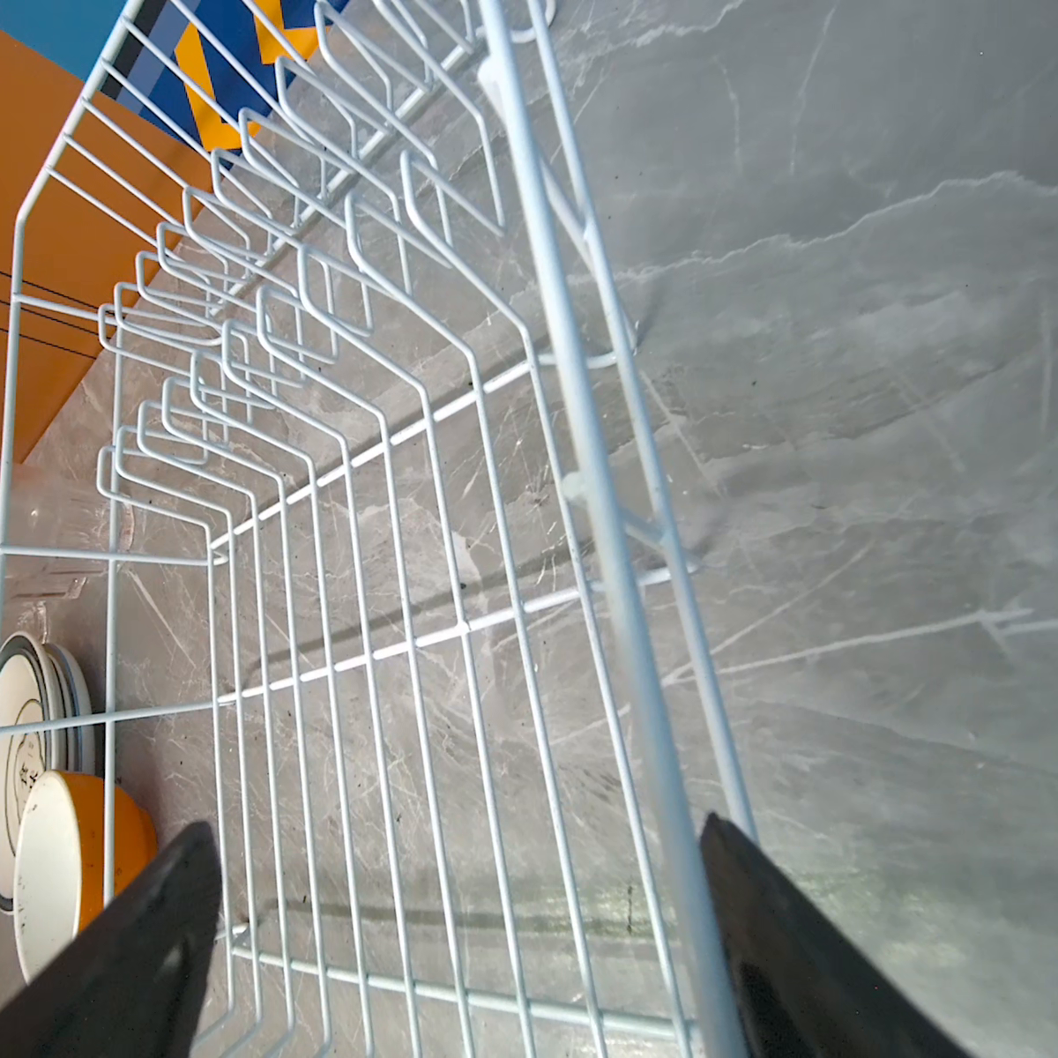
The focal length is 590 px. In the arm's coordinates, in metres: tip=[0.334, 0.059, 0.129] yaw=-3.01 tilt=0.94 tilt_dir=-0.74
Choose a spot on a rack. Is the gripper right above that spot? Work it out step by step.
Rack: at (479, 376)
Where the gripper would land: (701, 747)
Gap right in the picture ≈ -0.082 m
Gap up in the picture ≈ 0.135 m
Picture right, in the arm's axes = (cos(yaw), sin(yaw)) = (cos(-3.01), sin(-3.01)) = (-0.991, -0.131)
Picture up, in the arm's axes = (-sin(yaw), cos(yaw)) = (0.131, -0.991)
Move = gap right × picture right + gap up × picture up = -0.082 × (-0.991, -0.131) + 0.135 × (0.131, -0.991) = (0.099, -0.123) m
New position = tip + move = (0.334, 0.059) + (0.099, -0.123) = (0.433, -0.064) m
Length of the move = √(0.099² + (-0.123)²) = 0.158 m
Lined up (within 0.02 m)? 0.158 ≥ 0.02, so no
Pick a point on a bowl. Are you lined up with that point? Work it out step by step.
Bowl: at (44, 901)
Where the gripper would land: (701, 747)
Gap right in the picture ≈ -0.414 m
Gap up in the picture ≈ -0.125 m
Picture right, in the arm's axes = (cos(yaw), sin(yaw)) = (cos(-3.01), sin(-3.01)) = (-0.991, -0.131)
Picture up, in the arm's axes = (-sin(yaw), cos(yaw)) = (0.131, -0.991)
Move = gap right × picture right + gap up × picture up = -0.414 × (-0.991, -0.131) + (-0.125) × (0.131, -0.991) = (0.394, 0.178) m
New position = tip + move = (0.334, 0.059) + (0.394, 0.178) = (0.728, 0.237) m
Length of the move = √(0.394² + 0.178²) = 0.432 m
Lined up (within 0.02 m)? 0.432 ≥ 0.02, so no
